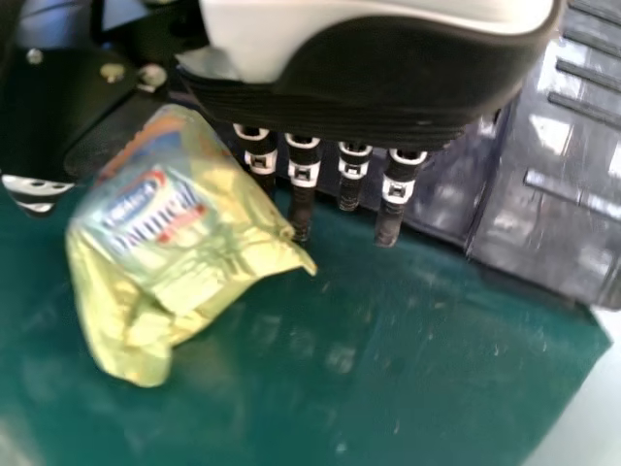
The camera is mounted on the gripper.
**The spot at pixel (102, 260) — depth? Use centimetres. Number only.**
6.6

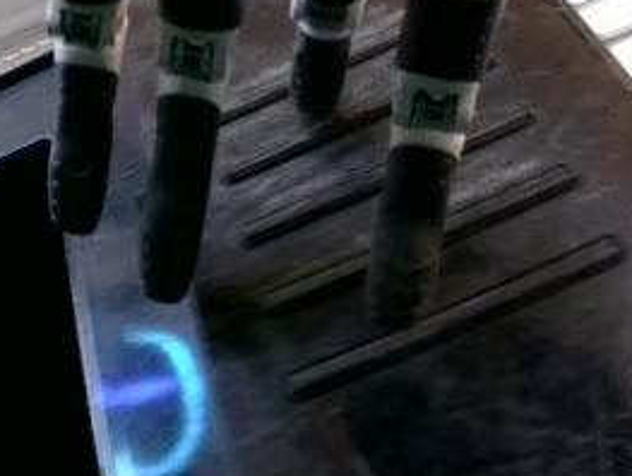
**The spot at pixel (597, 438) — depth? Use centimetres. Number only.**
13.4

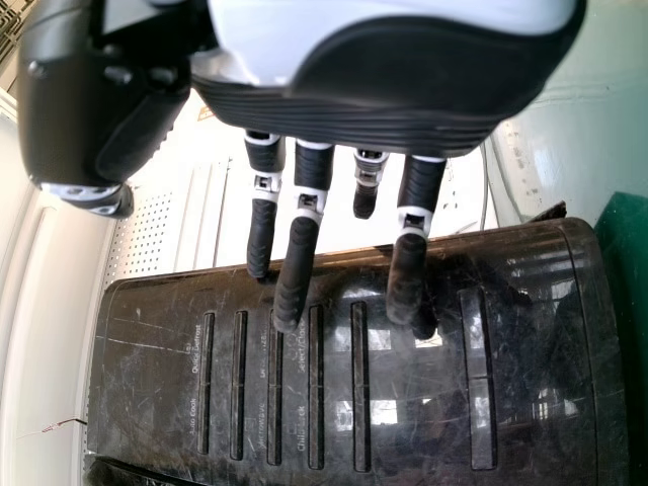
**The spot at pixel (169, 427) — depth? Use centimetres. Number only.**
14.0

